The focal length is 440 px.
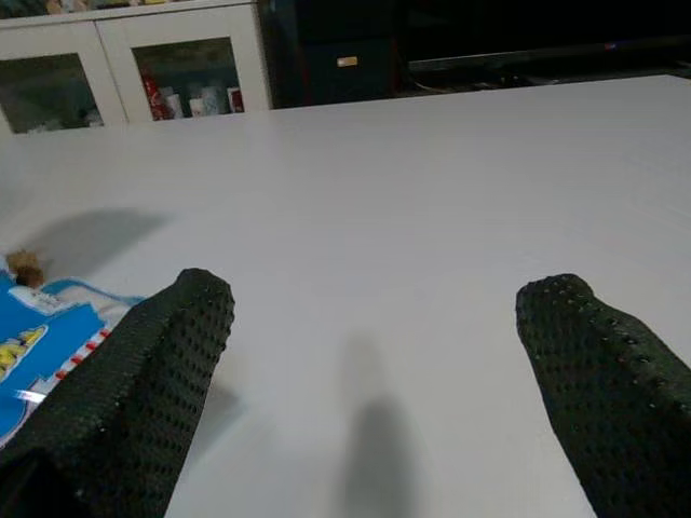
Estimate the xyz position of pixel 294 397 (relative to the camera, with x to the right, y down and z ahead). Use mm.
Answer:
(-21, 59, 180)

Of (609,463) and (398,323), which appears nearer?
(609,463)

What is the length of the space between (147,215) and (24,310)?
0.19 m

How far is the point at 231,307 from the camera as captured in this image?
100 millimetres

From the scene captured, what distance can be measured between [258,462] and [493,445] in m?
0.08

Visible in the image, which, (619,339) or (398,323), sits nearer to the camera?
(619,339)

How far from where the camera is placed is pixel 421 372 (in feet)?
0.61

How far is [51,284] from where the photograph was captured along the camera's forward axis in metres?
0.27

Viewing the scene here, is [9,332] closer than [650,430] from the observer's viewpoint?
No

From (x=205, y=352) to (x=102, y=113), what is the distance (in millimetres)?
1238

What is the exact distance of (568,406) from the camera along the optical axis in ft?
0.27

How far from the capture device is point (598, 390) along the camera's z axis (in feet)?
0.24

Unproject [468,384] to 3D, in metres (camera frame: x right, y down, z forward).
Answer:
(0.050, 0.053, 0.178)

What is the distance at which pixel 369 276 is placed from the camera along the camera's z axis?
0.25 meters

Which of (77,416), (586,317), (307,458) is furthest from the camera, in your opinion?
(307,458)

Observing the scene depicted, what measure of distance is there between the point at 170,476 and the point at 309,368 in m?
0.12

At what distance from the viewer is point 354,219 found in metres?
0.32

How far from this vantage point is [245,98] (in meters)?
1.10

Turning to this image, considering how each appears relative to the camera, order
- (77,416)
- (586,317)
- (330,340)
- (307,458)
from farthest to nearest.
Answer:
1. (330,340)
2. (307,458)
3. (586,317)
4. (77,416)

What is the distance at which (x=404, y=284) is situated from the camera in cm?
24.4

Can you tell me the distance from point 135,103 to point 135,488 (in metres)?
1.22

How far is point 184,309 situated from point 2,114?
1363mm

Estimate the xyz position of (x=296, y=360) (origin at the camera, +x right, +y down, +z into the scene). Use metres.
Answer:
(-0.023, 0.048, 0.199)
